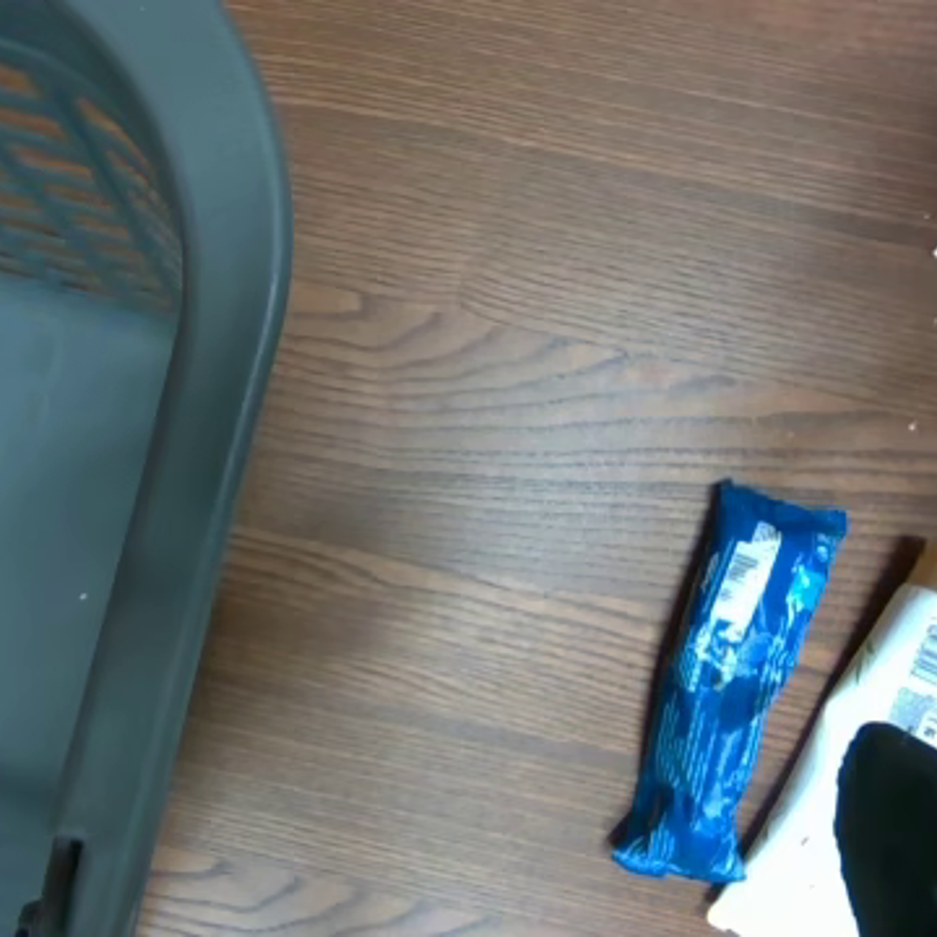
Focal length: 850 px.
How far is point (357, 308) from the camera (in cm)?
41.5
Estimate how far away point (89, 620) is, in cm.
41.1
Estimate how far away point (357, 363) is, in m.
0.415
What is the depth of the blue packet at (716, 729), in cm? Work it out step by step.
Real span ≈ 17.8 cm
Opposite edges: (674, 873), (784, 503)
Span in the image = √((784 - 674)² + (873 - 503)²) = 386 px
Depth = focal length · real span / span in the image = 850 · 17.8 / 386 = 39.2 cm
